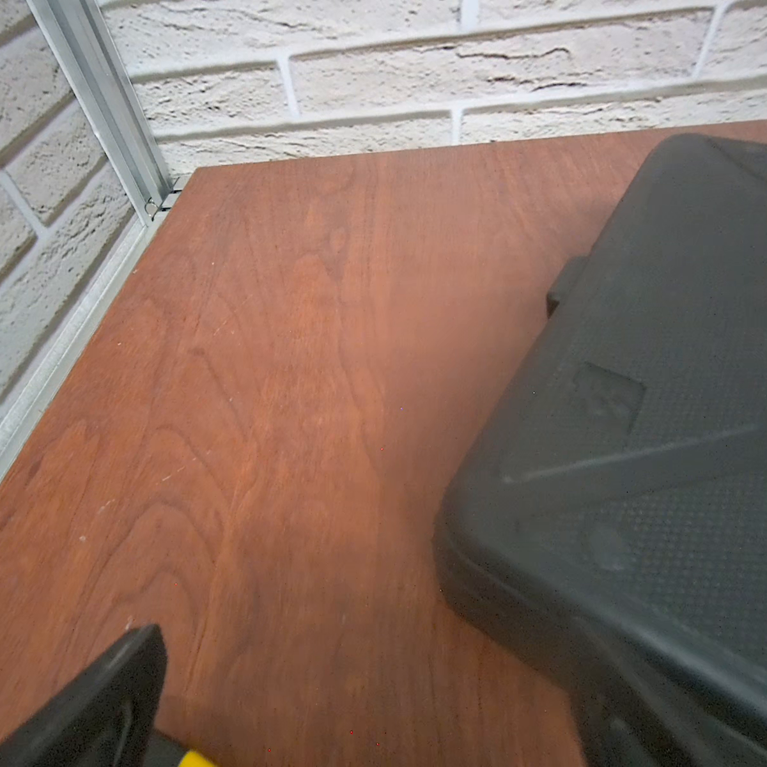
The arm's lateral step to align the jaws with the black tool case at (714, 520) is 3 inches right.
